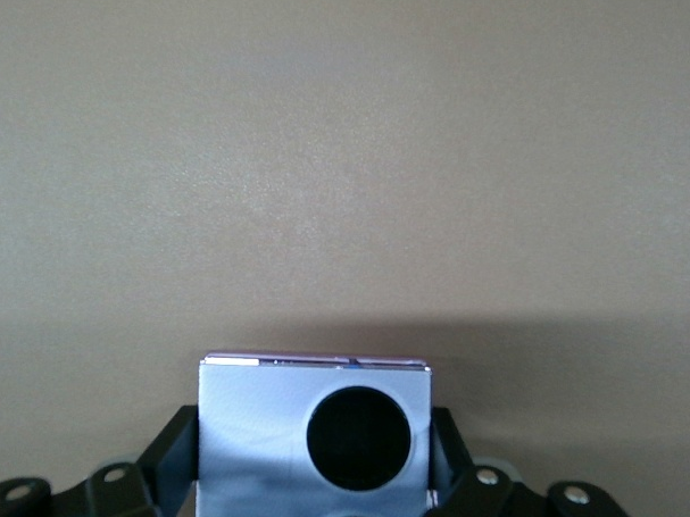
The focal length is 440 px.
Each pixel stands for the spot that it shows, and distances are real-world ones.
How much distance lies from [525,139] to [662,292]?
0.230 ft

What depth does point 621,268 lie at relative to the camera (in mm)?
149

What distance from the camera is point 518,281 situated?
0.496 ft

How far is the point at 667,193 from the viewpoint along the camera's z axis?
149 mm

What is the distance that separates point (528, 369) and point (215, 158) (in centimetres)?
13.3

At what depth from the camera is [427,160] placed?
6.11 inches

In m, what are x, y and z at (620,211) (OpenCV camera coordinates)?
(0.095, -0.016, 0.150)

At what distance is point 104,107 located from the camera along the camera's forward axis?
163mm

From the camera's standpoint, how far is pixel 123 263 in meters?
0.160

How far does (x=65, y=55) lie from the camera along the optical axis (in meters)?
0.165

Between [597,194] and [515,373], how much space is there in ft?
0.223

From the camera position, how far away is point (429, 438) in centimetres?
13.7

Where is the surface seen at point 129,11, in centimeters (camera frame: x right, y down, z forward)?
(-8.1, -9.2, 16.4)

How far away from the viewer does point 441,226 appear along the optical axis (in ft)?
0.505

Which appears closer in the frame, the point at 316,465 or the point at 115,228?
the point at 316,465

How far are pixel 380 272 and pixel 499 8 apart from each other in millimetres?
103

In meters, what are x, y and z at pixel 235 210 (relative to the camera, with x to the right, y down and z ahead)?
(-0.039, -0.017, 0.158)

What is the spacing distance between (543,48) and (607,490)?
15.4cm

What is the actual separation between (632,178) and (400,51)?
9.2cm
